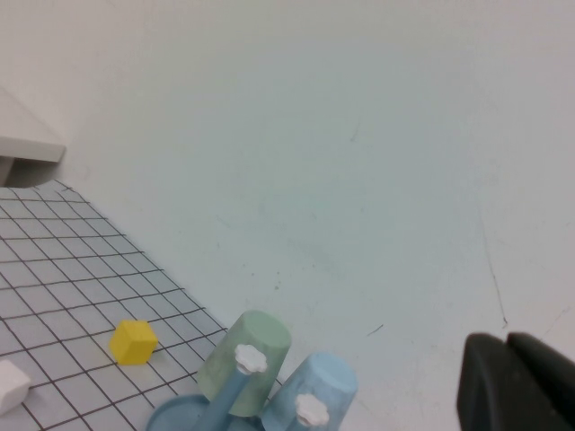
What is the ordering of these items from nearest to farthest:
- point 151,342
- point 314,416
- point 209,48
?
point 314,416 → point 151,342 → point 209,48

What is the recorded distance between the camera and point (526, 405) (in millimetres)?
84

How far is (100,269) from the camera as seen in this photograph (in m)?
0.671

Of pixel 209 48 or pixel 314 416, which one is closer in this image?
pixel 314 416

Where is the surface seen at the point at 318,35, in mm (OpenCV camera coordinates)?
(44, -216, 630)

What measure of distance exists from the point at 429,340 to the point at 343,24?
1.188 feet

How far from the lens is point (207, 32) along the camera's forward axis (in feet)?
2.310

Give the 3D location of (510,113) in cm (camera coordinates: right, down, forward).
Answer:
(22.4, -10.5, 53.1)

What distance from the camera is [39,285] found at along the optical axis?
588mm

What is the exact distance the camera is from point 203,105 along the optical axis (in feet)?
2.347

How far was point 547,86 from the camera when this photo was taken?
1.685 feet

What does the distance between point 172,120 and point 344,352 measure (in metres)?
0.381

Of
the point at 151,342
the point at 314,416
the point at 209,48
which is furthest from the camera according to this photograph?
the point at 209,48

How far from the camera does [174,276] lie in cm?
75.4

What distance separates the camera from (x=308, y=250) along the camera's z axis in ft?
2.127

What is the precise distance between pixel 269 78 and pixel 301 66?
0.148 feet

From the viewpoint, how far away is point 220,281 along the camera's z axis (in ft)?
2.342

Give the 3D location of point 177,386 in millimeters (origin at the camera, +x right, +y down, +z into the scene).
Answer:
(-105, 169, 558)

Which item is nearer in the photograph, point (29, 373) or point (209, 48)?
point (29, 373)

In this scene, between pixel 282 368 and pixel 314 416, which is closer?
pixel 314 416

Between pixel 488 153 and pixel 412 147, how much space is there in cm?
7.6

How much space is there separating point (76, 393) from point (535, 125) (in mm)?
488

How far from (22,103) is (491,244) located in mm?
752
